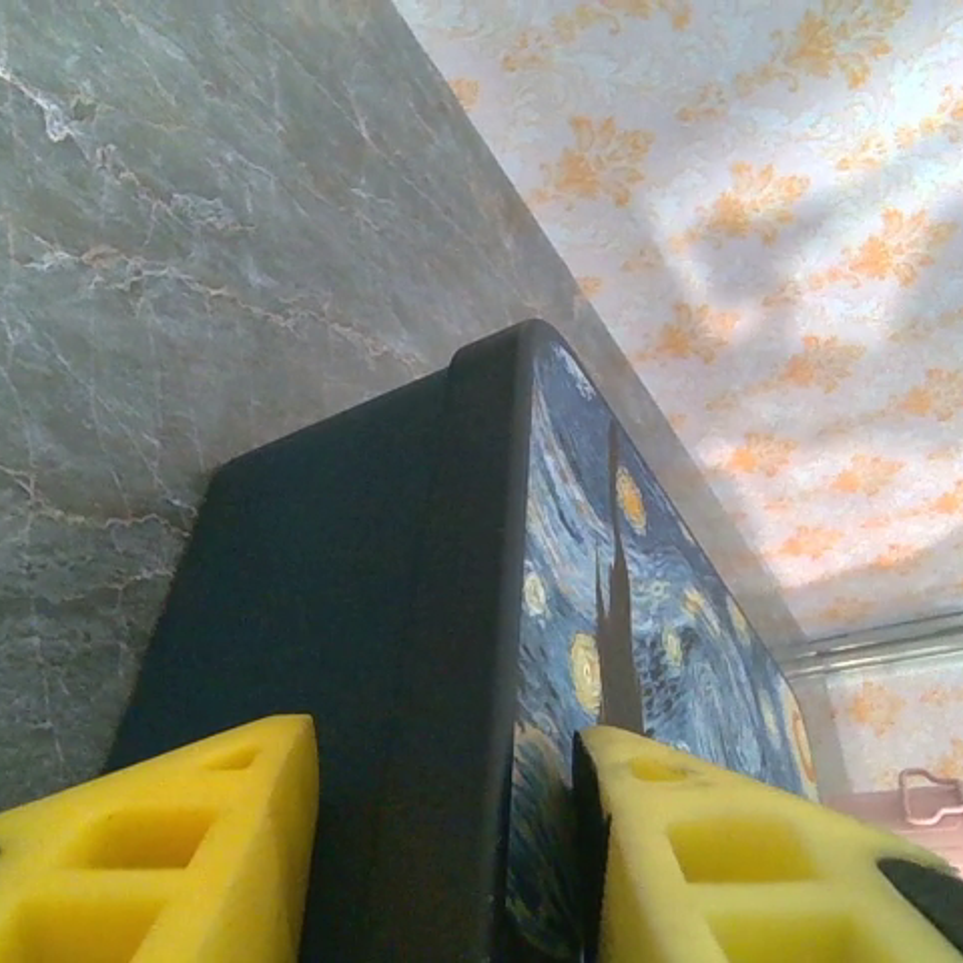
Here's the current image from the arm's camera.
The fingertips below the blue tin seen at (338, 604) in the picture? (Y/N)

Y.

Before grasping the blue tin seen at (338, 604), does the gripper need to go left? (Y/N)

Y

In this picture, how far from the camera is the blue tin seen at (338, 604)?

Estimated at 4.6 in.

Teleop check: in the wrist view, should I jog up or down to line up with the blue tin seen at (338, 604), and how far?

Estimate: 0.2 in up.

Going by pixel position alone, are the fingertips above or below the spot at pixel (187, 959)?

In the image, the fingertips are above the spot at pixel (187, 959).

